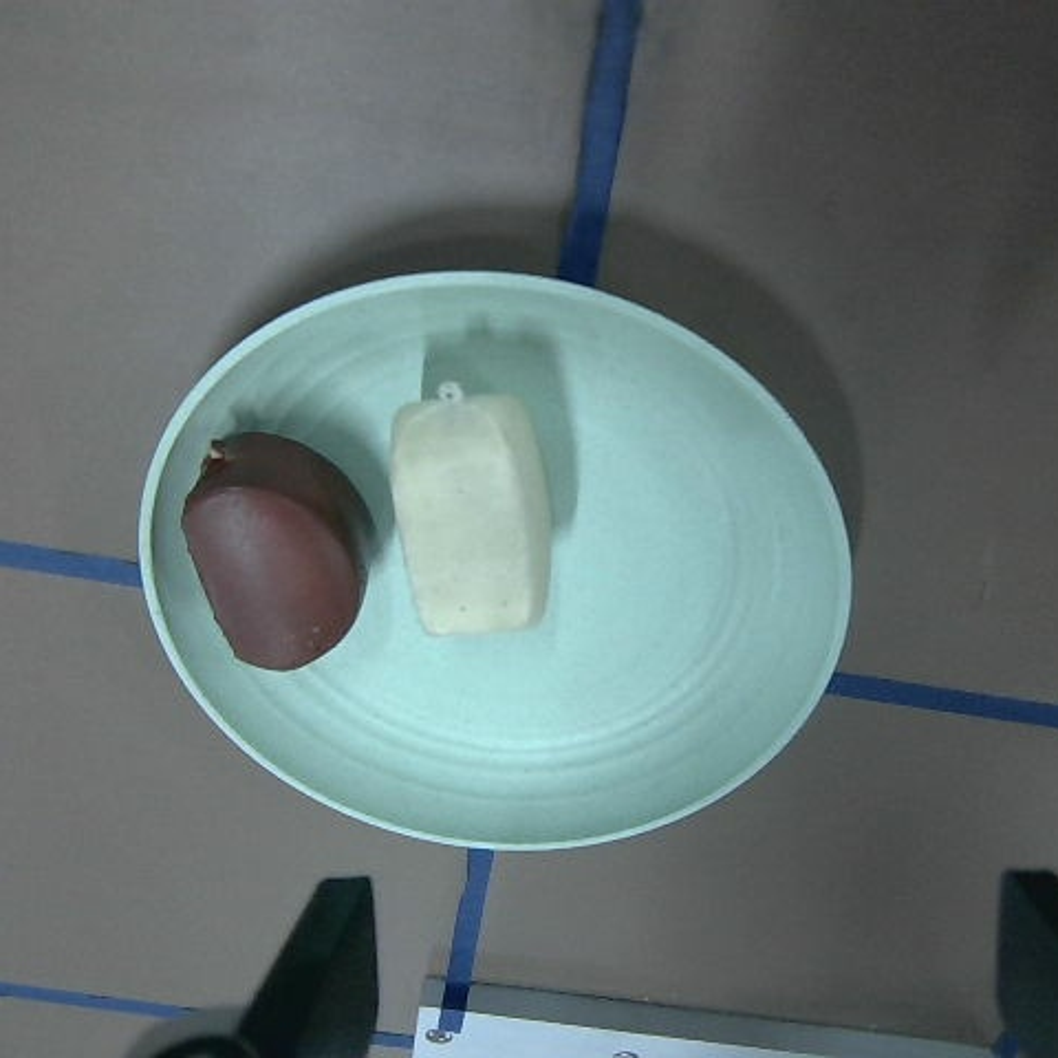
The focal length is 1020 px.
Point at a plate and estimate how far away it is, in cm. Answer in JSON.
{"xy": [675, 662], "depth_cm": 32.5}
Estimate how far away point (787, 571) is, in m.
0.298
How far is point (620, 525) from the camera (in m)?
0.301
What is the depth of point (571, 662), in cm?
32.7
